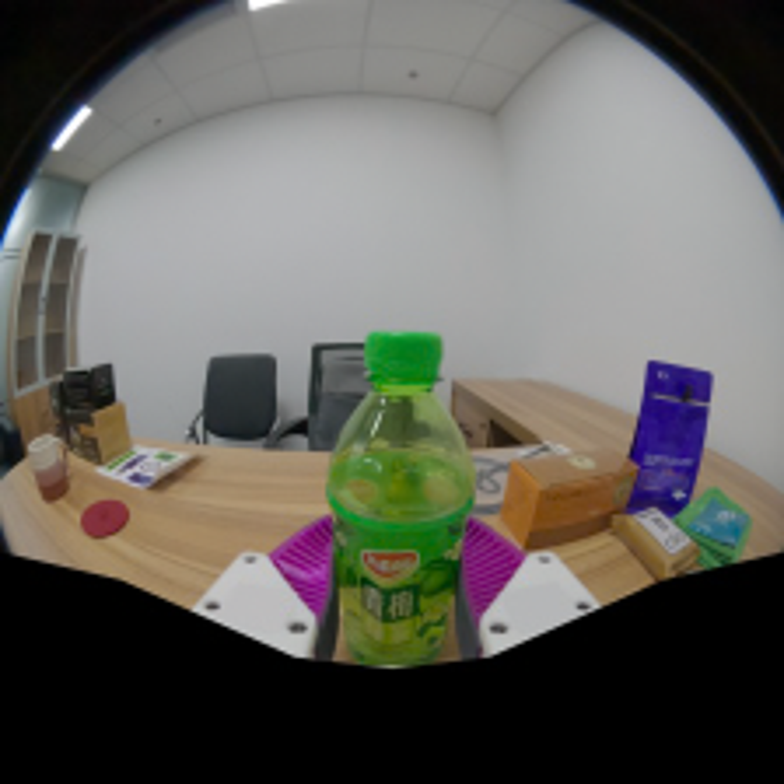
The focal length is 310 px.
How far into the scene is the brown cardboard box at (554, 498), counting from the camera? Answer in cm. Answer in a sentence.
From the viewpoint of this photo, the brown cardboard box at (554, 498) is 23.4 cm away.
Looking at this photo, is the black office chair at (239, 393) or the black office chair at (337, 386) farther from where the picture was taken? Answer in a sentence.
Of the black office chair at (239, 393) and the black office chair at (337, 386), the one sitting further away is the black office chair at (239, 393).
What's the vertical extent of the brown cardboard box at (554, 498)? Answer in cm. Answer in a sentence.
The brown cardboard box at (554, 498) rises 7.6 cm from the table.
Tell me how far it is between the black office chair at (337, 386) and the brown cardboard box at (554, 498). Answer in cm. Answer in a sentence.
The estimated distance from the brown cardboard box at (554, 498) to the black office chair at (337, 386) is 89.2 cm.
